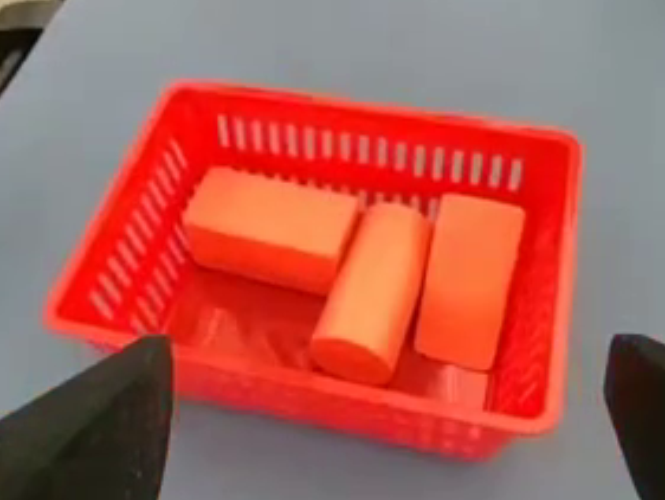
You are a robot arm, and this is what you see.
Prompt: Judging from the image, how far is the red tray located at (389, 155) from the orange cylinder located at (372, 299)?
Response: About 5.7 centimeters.

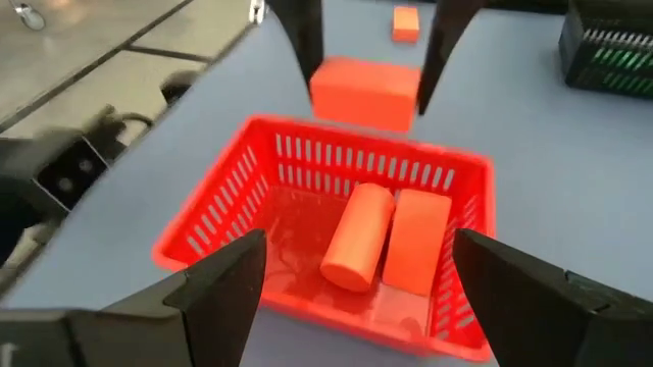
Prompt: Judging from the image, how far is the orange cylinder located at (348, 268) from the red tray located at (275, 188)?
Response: About 9.3 centimeters.

